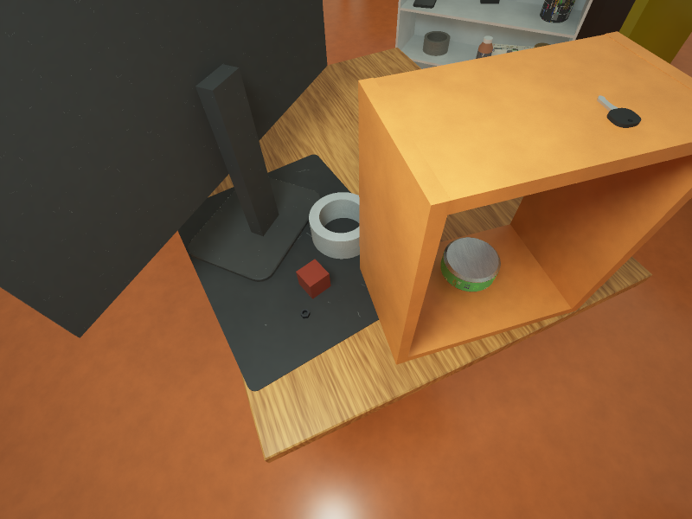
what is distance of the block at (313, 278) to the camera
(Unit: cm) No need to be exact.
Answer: 56 cm
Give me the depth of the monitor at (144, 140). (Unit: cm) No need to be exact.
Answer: 40 cm
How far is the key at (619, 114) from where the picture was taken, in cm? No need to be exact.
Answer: 30 cm
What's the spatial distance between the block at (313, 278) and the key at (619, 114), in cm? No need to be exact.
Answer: 41 cm
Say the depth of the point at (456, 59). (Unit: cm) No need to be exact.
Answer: 141 cm
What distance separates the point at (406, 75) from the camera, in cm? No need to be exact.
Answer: 36 cm
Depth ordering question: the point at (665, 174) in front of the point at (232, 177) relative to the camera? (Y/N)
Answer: Y
